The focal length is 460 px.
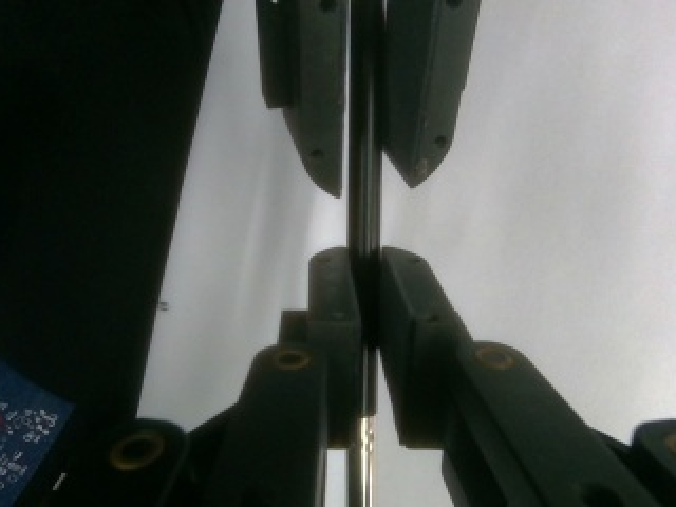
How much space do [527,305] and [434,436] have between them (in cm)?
10.2

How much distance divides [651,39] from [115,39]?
0.627ft

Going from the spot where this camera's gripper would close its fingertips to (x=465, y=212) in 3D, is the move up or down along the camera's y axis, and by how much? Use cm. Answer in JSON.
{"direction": "up", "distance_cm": 2.3}

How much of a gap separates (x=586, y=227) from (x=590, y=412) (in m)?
0.07

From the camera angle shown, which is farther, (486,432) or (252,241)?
(252,241)

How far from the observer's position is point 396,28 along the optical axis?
80 mm

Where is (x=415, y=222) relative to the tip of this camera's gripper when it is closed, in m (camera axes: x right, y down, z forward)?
(0.021, -0.019, 0.044)

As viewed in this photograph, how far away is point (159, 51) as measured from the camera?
0.16 m

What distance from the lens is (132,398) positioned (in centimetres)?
18.2

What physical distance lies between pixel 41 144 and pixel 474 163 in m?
0.16

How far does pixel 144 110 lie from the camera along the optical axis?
0.534 feet

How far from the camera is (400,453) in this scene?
0.523ft

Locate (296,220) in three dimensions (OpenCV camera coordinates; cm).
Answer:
(-1.4, -1.1, 14.9)

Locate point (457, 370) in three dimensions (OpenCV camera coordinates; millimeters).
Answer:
(18, 18, 70)

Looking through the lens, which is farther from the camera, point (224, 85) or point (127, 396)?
point (127, 396)

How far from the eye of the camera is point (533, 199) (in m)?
0.16

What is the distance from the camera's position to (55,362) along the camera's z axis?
0.579 feet

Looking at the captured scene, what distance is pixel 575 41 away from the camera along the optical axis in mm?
163

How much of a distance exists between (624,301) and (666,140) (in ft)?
0.20

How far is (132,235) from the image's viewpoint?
0.567 feet

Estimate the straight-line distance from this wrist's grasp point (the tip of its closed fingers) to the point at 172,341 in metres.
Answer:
0.07

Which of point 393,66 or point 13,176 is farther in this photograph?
point 13,176

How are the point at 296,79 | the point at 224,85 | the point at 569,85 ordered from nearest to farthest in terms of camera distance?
the point at 296,79 < the point at 224,85 < the point at 569,85

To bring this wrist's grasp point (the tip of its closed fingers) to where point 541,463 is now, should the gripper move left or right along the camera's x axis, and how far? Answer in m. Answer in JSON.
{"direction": "right", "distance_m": 0.018}

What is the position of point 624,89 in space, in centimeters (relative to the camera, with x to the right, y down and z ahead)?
(10.2, -5.9, 16.7)

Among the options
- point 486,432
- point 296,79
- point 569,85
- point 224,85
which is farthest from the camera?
point 569,85

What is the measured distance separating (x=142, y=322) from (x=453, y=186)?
0.13 meters
